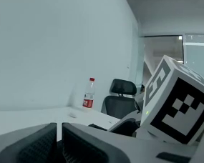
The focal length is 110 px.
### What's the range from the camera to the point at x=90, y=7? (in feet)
2.7

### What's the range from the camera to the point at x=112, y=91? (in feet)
4.4

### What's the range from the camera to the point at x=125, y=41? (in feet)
5.4

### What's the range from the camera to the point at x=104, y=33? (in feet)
3.4

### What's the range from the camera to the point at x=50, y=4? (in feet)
1.6

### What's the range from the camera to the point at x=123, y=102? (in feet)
4.5

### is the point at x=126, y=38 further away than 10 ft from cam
nope

